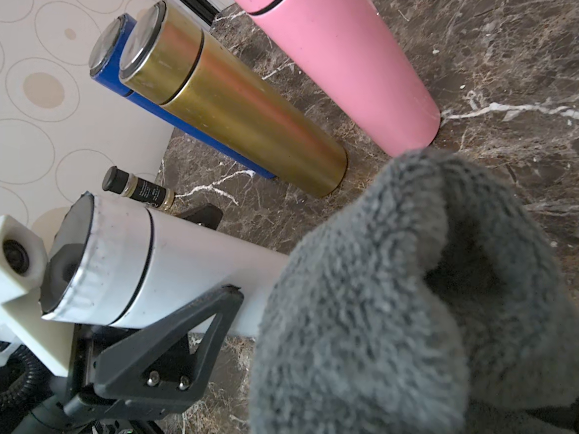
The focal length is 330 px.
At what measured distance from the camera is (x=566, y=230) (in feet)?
0.699

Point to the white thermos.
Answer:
(194, 259)

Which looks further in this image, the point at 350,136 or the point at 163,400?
the point at 350,136

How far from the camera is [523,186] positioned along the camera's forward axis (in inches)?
9.37

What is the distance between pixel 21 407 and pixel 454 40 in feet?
1.439

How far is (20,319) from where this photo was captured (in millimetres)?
183

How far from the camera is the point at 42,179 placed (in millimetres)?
637

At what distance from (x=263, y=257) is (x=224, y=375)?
234mm

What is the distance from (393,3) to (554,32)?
0.645 ft

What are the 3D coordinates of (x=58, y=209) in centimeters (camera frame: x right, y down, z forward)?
(-42.4, -1.5, 65.7)

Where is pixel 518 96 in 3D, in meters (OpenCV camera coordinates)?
(0.193, -0.094, 0.258)

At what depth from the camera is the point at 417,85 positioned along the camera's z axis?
26.3 centimetres

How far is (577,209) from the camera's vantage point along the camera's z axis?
0.212 metres

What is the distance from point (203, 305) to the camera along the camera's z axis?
19.3cm

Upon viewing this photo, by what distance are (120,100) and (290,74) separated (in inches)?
16.19

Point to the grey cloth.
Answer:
(384, 318)

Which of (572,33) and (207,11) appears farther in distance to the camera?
(207,11)

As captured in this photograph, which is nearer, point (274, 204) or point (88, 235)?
point (88, 235)

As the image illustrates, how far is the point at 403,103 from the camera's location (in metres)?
0.257
